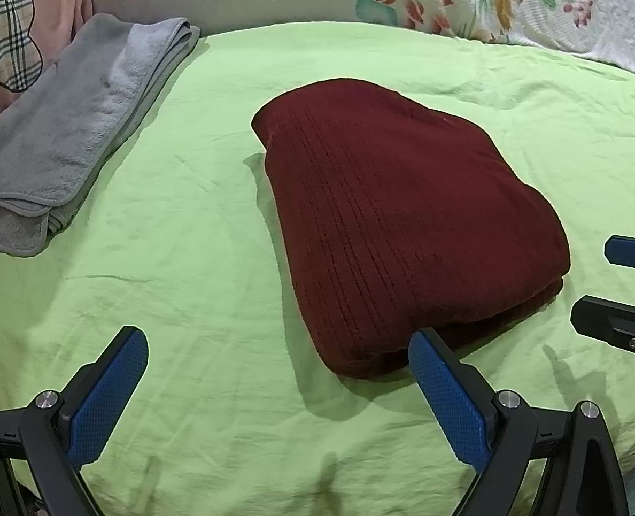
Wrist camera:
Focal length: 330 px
the folded grey towel at (71, 133) range from camera: 321 mm.
the green sheet at (188, 251) range from camera: 278 mm.
the spot at pixel (221, 213) range from camera: 304 mm.
the dark red ribbed knit garment at (402, 219) range from camera: 198 mm.
the spot at pixel (467, 30) range from camera: 497 mm.
the spot at pixel (346, 167) range from camera: 228 mm.
nearer the camera, the spot at pixel (531, 302) or the spot at pixel (156, 105): The spot at pixel (531, 302).
the spot at pixel (107, 310) distance to camera: 241 mm.
